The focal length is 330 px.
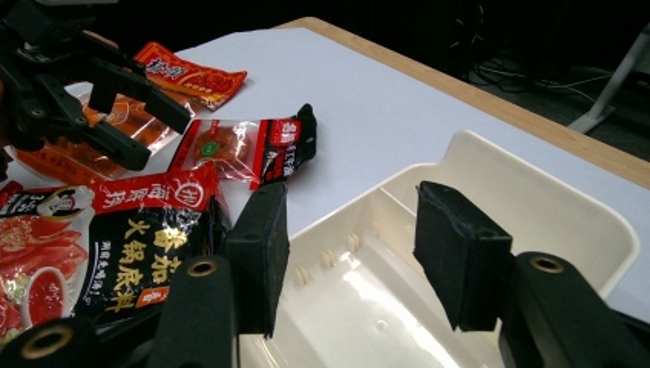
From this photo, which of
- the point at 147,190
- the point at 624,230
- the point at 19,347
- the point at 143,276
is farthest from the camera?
the point at 147,190

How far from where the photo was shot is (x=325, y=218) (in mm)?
237

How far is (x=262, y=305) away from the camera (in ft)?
0.24

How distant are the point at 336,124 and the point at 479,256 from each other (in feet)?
1.12

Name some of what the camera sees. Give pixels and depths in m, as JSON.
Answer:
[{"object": "tray", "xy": [537, 207], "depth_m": 0.217}]

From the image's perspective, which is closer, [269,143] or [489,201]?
[489,201]

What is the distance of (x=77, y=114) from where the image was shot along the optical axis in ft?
0.75

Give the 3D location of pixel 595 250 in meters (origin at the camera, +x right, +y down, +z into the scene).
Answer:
(0.156, 0.038, 0.190)

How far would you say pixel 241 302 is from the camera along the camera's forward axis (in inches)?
2.82

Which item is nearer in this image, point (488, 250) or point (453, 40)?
point (488, 250)

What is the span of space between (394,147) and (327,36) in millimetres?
348

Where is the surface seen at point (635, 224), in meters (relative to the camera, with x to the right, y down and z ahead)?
(0.270, 0.035, 0.288)

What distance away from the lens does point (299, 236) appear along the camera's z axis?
229mm

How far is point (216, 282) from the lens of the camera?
0.204ft

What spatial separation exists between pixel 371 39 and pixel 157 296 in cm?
156.1

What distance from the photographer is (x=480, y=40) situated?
176.8 centimetres

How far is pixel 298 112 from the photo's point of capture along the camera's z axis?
39.4 cm

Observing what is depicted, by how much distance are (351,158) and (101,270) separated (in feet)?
0.79
